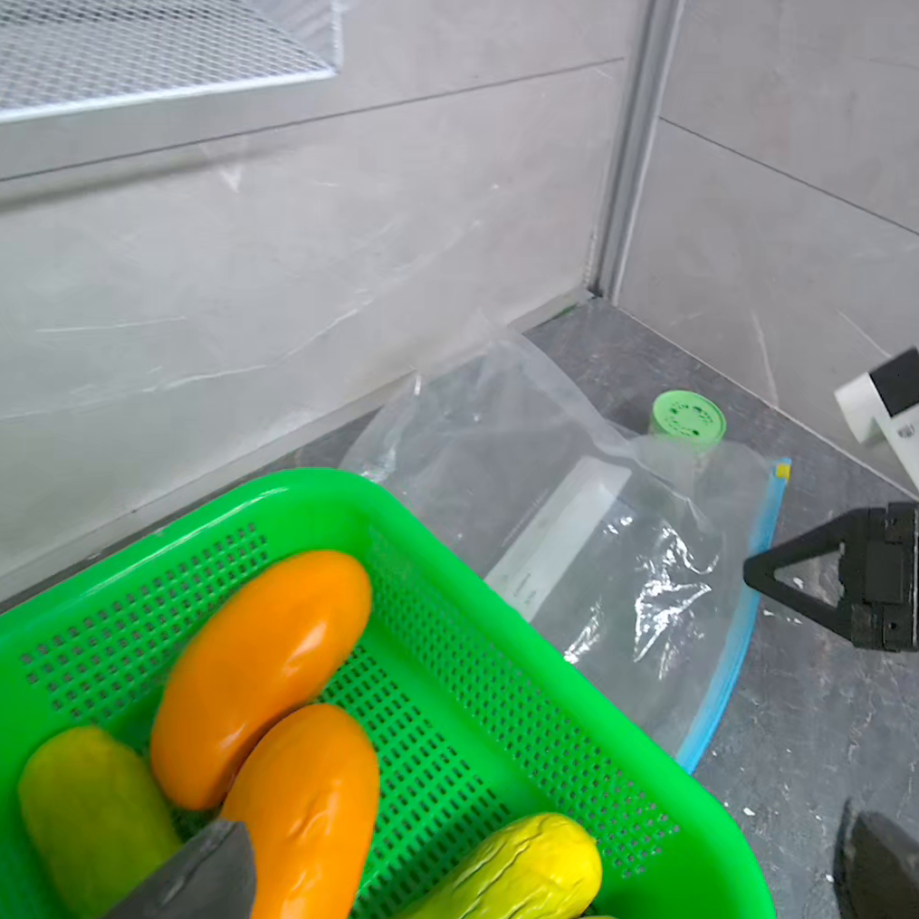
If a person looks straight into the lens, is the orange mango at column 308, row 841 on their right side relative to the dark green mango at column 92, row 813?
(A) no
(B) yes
(A) no
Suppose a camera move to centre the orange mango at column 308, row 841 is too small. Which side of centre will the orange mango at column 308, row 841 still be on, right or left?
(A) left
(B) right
(A) left
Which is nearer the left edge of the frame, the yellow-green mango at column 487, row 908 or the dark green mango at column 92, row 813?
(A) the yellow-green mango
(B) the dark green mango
(B) the dark green mango
